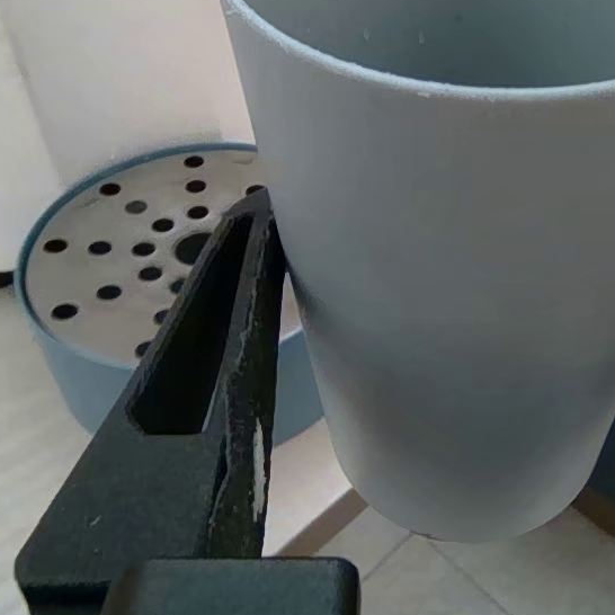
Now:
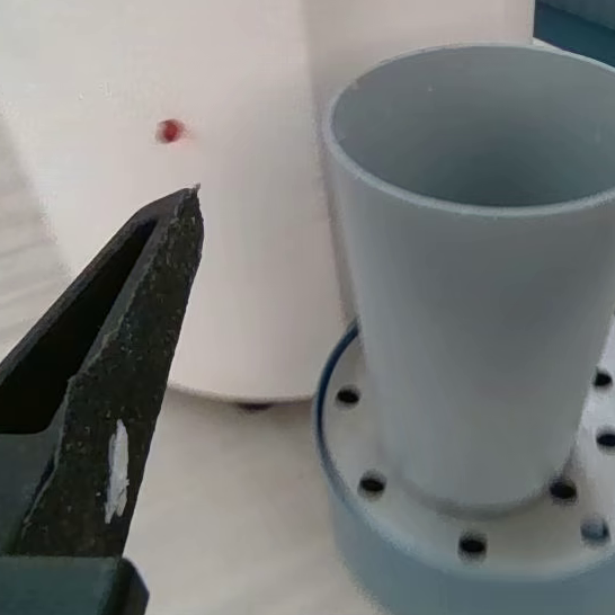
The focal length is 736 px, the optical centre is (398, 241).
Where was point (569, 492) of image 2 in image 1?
hidden
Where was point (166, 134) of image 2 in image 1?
out of view
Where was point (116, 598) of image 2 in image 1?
on the gripper
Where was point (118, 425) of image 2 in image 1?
on the gripper
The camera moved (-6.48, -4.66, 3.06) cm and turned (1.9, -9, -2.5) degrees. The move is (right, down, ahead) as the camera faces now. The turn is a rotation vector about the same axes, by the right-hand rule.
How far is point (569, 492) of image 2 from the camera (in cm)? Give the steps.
Same point in image 1: hidden, so can't triangulate
Estimated depth ~ 23.0 cm
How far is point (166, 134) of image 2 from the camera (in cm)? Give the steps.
Same point in image 1: out of view, so can't triangulate
Estimated depth ~ 22.6 cm
